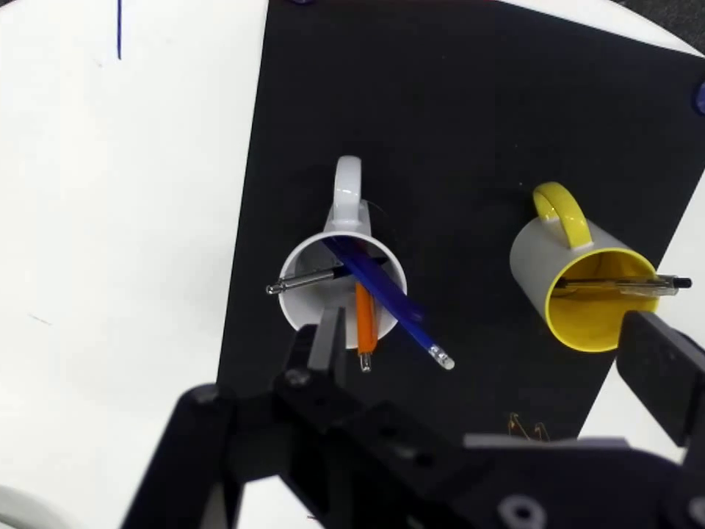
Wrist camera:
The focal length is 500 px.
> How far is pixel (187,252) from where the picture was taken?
44.9 cm
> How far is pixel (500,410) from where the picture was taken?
50.1 cm
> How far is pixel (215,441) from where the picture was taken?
9.7 cm
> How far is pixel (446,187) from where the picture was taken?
41.9 cm
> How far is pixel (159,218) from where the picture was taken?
43.8 cm
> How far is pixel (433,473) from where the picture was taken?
8.0 cm
